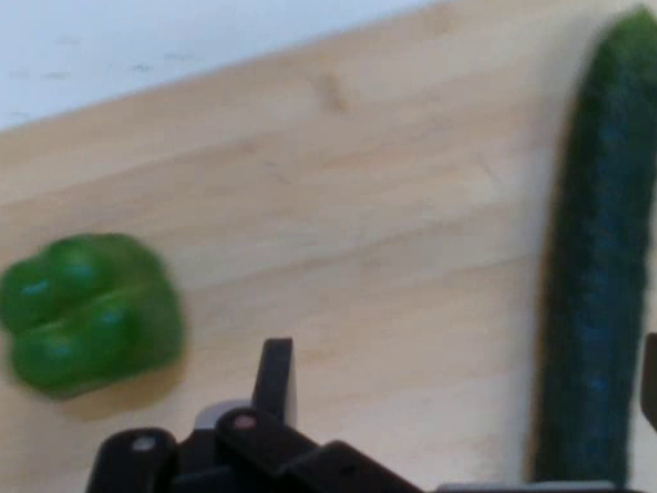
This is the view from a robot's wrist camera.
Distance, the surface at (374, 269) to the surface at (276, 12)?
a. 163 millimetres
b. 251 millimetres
a
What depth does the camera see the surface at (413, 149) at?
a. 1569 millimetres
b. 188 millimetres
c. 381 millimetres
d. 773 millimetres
c
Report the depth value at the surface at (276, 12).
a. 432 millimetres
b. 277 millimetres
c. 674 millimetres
a
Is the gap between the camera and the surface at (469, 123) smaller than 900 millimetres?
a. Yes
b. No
a
